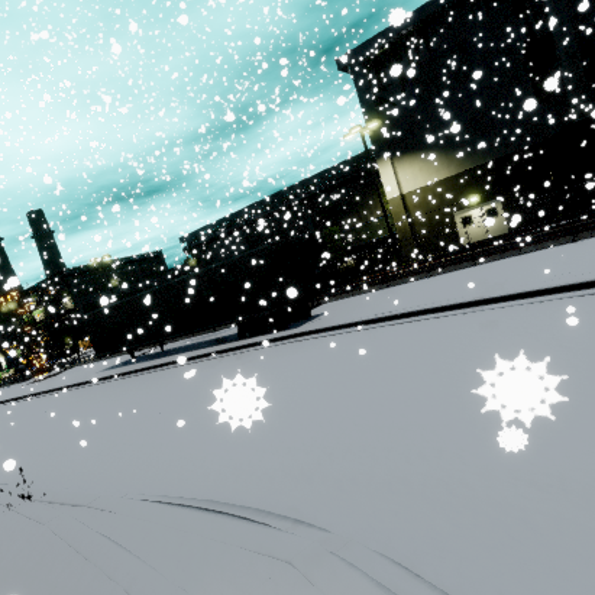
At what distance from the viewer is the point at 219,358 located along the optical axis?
1944 cm

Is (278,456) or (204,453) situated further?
(204,453)

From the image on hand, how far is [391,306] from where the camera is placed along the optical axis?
56.3 feet

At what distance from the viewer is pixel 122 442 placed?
10.6 m

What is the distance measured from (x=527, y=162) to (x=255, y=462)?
1243 inches

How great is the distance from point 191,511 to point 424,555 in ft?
8.83

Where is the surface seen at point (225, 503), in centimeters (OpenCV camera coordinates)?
(-95, 268, 573)

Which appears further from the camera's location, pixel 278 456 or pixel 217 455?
pixel 217 455

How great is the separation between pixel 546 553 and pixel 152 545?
3.75m

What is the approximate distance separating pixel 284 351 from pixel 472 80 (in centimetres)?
2577

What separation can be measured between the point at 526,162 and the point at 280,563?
33875 millimetres

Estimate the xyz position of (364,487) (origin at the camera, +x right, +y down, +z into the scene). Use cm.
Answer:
(76, 224, 541)

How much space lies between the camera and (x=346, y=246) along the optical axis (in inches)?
1637

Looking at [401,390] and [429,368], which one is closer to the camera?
[401,390]

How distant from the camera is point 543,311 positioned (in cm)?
1113

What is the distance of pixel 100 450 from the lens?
33.9ft

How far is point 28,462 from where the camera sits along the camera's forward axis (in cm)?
1127

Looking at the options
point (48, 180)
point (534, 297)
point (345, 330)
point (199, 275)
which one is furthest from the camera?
point (199, 275)

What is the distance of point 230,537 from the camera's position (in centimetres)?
447

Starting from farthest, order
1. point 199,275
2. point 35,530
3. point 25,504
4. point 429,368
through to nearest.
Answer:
point 199,275, point 429,368, point 25,504, point 35,530

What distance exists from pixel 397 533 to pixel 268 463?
285cm

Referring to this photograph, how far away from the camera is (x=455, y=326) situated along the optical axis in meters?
12.3

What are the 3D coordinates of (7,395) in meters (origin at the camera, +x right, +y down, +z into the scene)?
(-21.52, 7.33, 31.42)
